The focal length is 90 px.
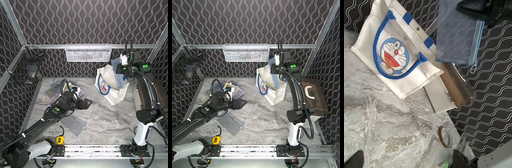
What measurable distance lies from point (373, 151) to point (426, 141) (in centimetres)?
22.7

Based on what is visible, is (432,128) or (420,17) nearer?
(432,128)

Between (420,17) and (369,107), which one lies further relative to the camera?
(420,17)

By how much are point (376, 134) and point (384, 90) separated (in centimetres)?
14.6

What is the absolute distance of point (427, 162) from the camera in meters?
0.39

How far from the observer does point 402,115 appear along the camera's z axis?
1.254 feet

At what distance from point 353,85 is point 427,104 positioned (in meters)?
0.37

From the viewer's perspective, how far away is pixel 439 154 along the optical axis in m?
0.45

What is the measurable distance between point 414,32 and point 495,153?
0.55 meters

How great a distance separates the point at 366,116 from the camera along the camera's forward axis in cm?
26.9

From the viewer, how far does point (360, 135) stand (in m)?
0.24

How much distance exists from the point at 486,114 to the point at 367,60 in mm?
682

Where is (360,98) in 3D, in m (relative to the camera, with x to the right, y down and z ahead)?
(-0.221, 0.044, 0.271)

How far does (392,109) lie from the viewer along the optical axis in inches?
14.02

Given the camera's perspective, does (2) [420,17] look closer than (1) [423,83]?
No

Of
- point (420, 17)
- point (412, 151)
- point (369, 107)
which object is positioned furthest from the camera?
point (420, 17)

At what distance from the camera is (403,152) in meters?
0.33

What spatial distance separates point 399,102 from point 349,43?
0.29 m

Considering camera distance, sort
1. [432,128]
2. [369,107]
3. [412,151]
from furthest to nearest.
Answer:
[432,128], [412,151], [369,107]

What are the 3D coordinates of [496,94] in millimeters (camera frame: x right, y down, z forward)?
(360, 51, 598)

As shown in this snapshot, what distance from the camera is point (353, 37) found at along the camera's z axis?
1.050 ft

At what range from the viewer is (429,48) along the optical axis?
495 millimetres

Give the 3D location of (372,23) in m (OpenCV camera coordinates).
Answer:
(-0.189, -0.194, 0.283)
